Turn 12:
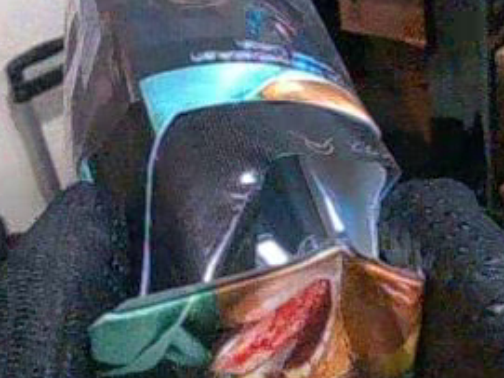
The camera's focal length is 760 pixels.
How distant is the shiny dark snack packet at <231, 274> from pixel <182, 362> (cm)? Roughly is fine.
1
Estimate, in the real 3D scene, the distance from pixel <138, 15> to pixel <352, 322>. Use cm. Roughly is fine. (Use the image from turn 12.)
6
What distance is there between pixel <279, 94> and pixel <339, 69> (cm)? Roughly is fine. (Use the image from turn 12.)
2
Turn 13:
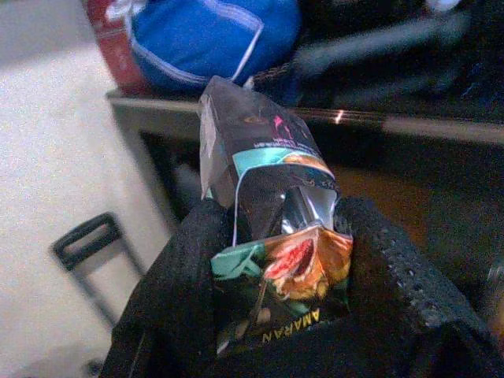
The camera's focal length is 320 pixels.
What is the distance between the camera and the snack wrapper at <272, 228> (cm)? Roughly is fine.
8
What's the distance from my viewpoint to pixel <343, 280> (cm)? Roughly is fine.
8
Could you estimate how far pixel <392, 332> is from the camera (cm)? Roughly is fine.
6
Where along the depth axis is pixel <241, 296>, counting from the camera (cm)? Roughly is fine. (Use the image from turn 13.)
7
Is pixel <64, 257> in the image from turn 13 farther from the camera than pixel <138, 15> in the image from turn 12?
Yes.
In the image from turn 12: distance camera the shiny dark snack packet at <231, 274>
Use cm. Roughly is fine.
7
